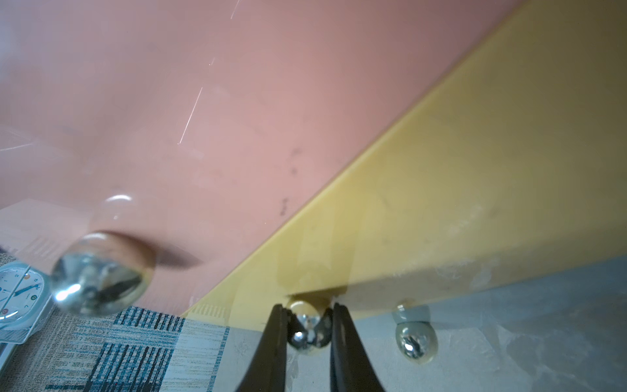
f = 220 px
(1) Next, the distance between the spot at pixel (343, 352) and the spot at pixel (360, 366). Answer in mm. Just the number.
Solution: 7
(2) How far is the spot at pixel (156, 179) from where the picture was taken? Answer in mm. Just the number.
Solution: 50
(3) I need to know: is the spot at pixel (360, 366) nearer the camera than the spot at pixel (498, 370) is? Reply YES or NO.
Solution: YES
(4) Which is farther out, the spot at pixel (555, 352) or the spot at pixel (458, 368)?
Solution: spot at pixel (458, 368)
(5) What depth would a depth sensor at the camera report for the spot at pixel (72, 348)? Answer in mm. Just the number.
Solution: 465
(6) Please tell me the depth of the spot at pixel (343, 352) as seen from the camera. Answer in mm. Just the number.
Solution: 67
